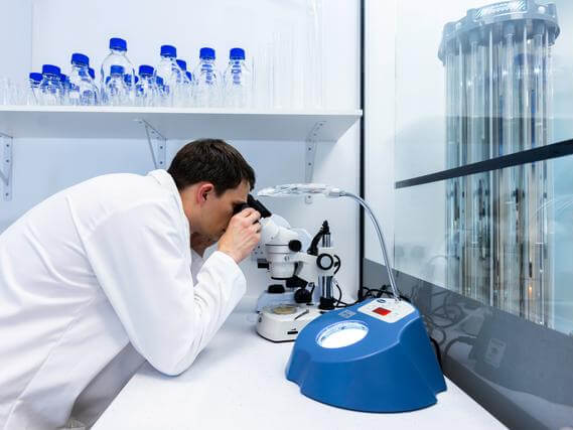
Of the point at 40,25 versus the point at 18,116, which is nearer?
the point at 18,116

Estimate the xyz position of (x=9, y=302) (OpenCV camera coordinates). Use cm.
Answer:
(-62, 20, 76)

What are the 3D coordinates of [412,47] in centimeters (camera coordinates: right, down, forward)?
(46, -62, 131)

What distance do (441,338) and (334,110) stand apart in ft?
2.53

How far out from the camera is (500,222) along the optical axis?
780 mm

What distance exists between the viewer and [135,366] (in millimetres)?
947

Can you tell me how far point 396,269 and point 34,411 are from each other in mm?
1164

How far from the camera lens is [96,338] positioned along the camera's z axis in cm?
80

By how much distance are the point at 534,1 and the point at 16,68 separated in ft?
5.86

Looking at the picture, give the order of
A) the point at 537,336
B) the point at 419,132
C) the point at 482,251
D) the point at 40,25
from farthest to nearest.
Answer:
the point at 40,25 > the point at 419,132 > the point at 482,251 > the point at 537,336

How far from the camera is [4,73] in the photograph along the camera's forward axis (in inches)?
53.9

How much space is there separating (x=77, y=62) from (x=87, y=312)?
909 mm

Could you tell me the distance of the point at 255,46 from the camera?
160 centimetres

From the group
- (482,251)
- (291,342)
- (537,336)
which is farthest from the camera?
(291,342)

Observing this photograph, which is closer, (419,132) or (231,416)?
(231,416)

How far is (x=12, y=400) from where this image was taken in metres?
0.73

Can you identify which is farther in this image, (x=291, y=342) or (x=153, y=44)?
(x=153, y=44)

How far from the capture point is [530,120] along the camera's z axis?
705mm

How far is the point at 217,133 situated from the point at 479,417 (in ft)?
4.11

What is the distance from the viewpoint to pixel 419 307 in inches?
44.1

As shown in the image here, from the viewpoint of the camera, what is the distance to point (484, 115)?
862 mm

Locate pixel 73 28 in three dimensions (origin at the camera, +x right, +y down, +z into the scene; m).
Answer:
(-0.97, -0.84, 1.54)

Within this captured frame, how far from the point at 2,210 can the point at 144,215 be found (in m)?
1.19
